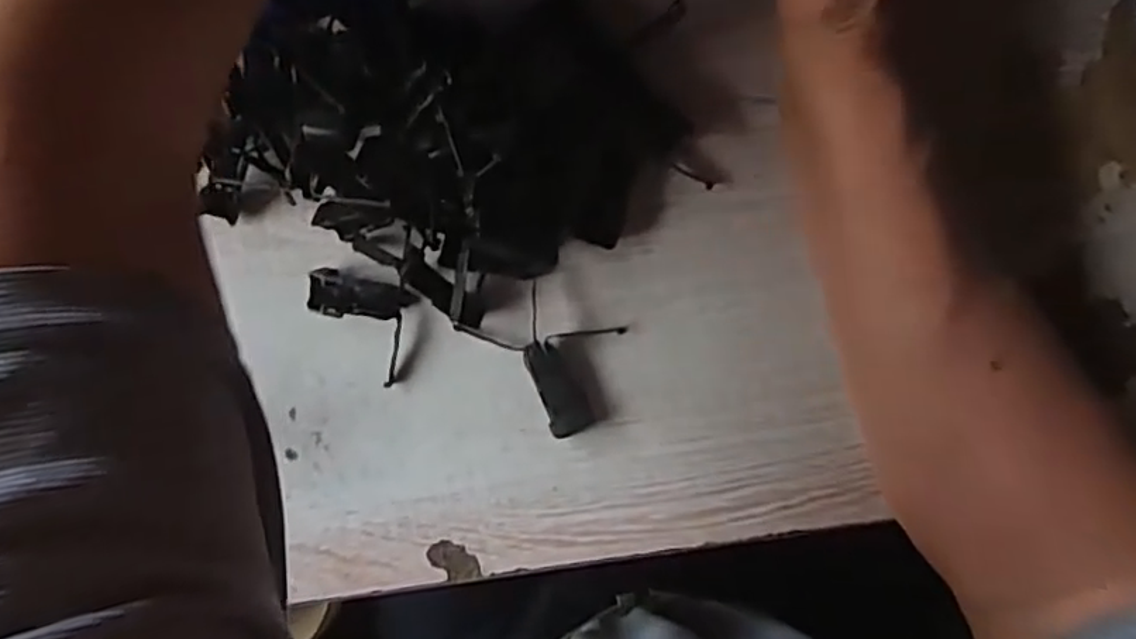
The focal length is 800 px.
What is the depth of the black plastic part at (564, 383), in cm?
38.0
